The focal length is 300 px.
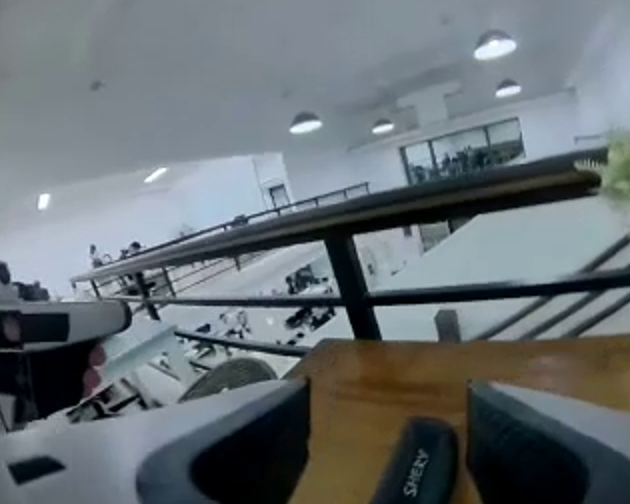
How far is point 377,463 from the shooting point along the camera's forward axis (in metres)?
0.324

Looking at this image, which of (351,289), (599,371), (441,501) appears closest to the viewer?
(441,501)

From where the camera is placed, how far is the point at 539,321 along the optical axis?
5.212ft

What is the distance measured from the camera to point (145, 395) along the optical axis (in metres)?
1.924

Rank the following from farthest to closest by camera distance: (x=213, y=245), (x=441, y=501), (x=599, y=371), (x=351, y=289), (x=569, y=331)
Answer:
1. (x=569, y=331)
2. (x=213, y=245)
3. (x=351, y=289)
4. (x=599, y=371)
5. (x=441, y=501)

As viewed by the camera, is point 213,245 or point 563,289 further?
point 213,245

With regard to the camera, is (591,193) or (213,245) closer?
(591,193)

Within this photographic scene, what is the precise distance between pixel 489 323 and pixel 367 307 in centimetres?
159.8

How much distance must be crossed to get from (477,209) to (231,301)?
850mm

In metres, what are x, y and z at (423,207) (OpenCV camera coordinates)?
(0.191, -0.080, 0.510)

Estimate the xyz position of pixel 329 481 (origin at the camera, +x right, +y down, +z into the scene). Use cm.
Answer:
(0.4, 27.8, 32.5)

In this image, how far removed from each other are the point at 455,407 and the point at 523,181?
35.6 cm

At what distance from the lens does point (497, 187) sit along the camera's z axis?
0.418 m

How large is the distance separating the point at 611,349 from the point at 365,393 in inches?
15.08

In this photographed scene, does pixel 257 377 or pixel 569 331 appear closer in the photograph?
pixel 257 377

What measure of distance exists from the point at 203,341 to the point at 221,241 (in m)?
0.573

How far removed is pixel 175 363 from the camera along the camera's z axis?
1.109m

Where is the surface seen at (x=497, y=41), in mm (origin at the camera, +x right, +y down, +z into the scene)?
(1857, -2319, 2426)

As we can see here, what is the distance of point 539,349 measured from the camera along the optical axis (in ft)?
1.215

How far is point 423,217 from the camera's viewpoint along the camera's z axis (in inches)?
20.62

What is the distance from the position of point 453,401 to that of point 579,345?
21.4cm

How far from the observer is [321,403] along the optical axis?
0.473 meters

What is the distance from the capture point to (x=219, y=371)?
92.5 cm
